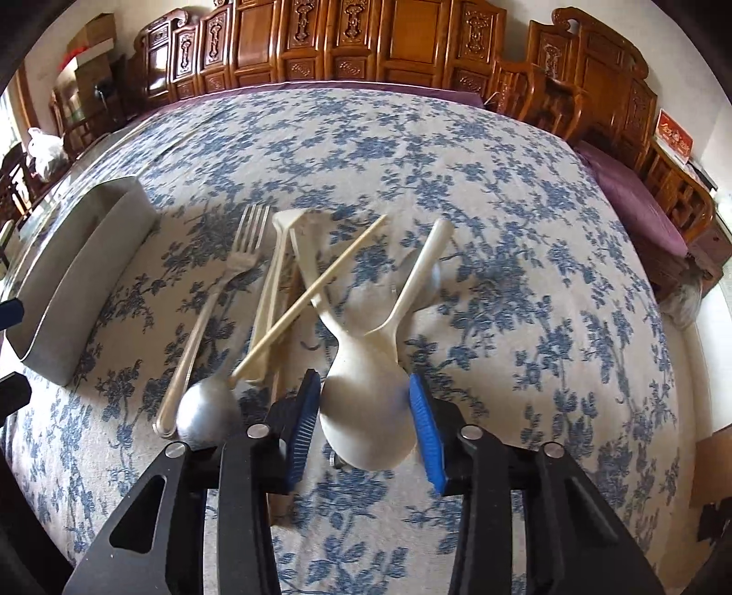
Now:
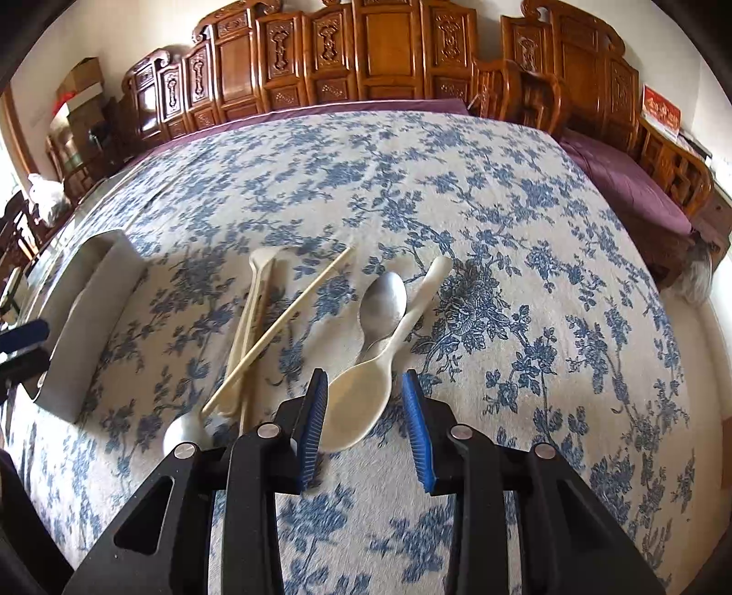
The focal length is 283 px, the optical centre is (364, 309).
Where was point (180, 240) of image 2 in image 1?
[197, 194]
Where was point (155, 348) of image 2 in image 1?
[168, 304]
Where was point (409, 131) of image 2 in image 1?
[436, 117]
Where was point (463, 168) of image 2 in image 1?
[489, 160]
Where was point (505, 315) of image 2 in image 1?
[530, 302]
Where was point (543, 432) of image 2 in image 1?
[562, 411]
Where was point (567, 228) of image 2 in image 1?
[582, 232]
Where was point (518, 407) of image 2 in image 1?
[542, 386]
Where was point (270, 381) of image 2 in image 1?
[306, 345]
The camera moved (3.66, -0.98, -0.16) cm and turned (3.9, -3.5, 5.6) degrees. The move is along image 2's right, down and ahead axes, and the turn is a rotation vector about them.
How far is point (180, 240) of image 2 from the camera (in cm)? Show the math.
Same point in image 1: (197, 194)
Lens distortion: too large to triangulate
Depth ~ 26.4 cm
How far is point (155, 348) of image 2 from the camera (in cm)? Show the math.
Same point in image 1: (168, 304)
Lens distortion: too large to triangulate
Depth ~ 18.4 cm
